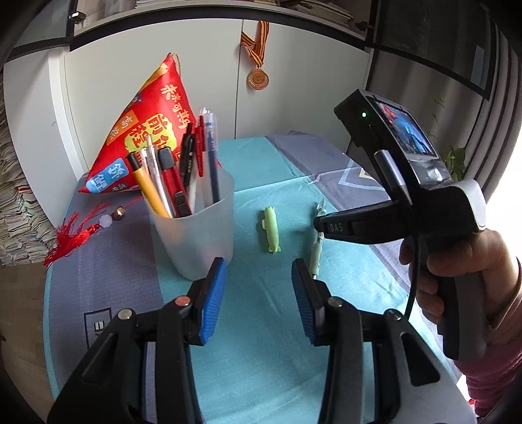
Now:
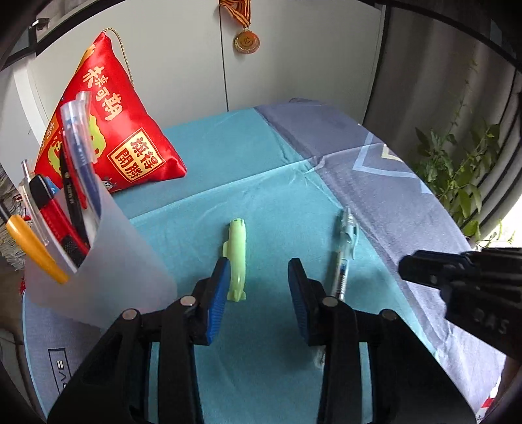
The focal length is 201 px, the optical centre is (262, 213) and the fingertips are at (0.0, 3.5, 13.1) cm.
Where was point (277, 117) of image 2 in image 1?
[284, 145]
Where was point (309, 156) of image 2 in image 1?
[309, 174]
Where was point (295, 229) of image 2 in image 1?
[305, 215]
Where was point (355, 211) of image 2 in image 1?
[341, 209]
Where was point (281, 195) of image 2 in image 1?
[295, 196]
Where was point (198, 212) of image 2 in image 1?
[240, 203]
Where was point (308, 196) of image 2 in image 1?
[311, 198]
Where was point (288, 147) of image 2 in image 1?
[294, 167]
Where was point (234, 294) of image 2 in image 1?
[272, 248]
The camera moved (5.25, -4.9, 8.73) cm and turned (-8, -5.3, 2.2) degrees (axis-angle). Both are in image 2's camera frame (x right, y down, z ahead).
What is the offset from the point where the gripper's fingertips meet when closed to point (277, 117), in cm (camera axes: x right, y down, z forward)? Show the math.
Match in image 1: (284, 145)
Lens distortion: small
Without the rotation = (284, 145) rotated by (8, 5.3, -2.2) degrees = (302, 109)
Shift in x = 302 − 277 = 25 px
Pixels from centre = 302 − 262 = 40 px
Depth = (focal length × move right − pixels from centre × move ahead) / shift = (201 × 5.25 − 40 × 8.73) / 25 = (1055.25 − 349.2) / 25 = 706.05 / 25 = 28.2 cm
Right of the camera ≈ 2.4 cm
Down from the camera ≈ -14.6 cm
Offset = (right, down, depth) − fingertips = (2.4, -14.6, 28.2) − (0.0, 3.5, 13.1) = (2.4, -18.1, 15.1) cm
Is that point where the fingertips would close? no
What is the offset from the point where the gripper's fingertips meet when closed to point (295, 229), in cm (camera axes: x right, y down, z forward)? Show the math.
Match in image 1: (305, 215)
Lens distortion: small
Without the rotation = (305, 215) rotated by (8, 5.3, -2.2) degrees = (325, 184)
Shift in y = 184 − 229 = -45 px
Pixels from centre = 184 − 213 = -29 px
Depth = (focal length × move down − pixels from centre × move ahead) / shift = (201 × (-4.9) − (-29) × 8.73) / (-45) = (-984.9 − (-253.17)) / (-45) = -731.73 / (-45) = 16.3 cm
Right of the camera = (x − centre x) × depth / focal length = (295 − 262) × 16.3 / 201 = 2.7 cm
Down from the camera = (y − centre y) × depth / focal length = (229 − 213) × 16.3 / 201 = 1.3 cm
Offset = (right, down, depth) − fingertips = (2.7, 1.3, 16.3) − (0.0, 3.5, 13.1) = (2.7, -2.2, 3.2) cm
Is that point where the fingertips would close? no
